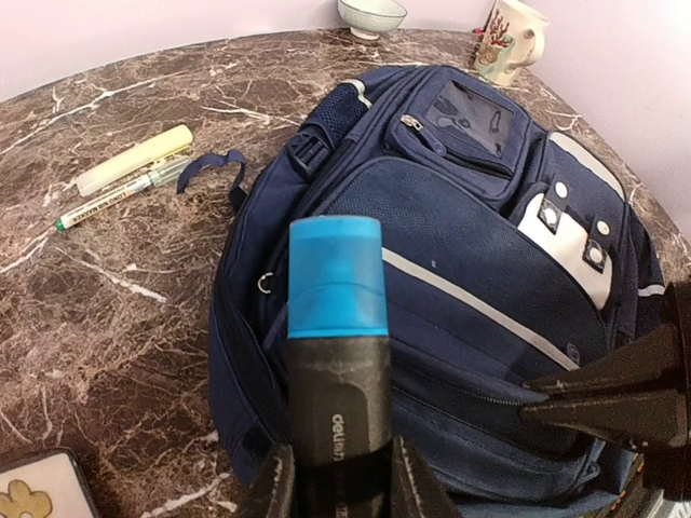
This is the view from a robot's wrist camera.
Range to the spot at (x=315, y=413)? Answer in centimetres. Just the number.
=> 8.5
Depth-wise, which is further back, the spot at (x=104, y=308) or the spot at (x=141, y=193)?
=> spot at (x=141, y=193)
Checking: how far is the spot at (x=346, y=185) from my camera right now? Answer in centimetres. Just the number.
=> 24.0
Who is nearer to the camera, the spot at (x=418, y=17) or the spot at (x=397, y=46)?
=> spot at (x=397, y=46)
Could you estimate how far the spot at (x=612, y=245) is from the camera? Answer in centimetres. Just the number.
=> 27.9
